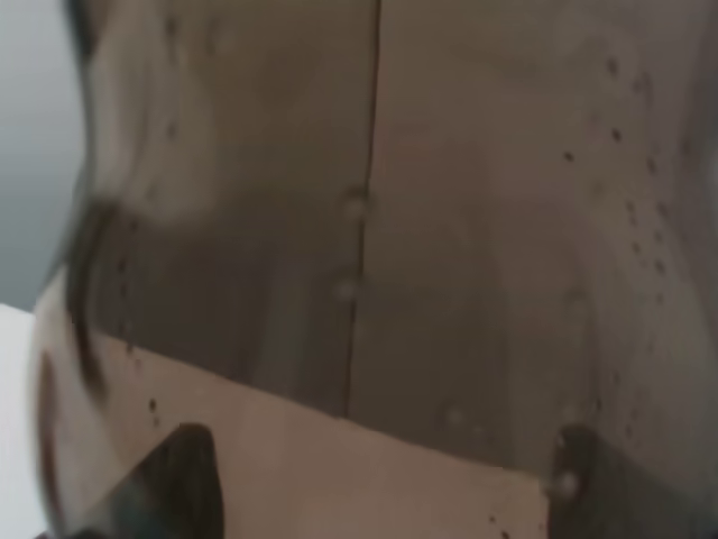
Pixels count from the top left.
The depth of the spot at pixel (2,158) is 48.9 cm.
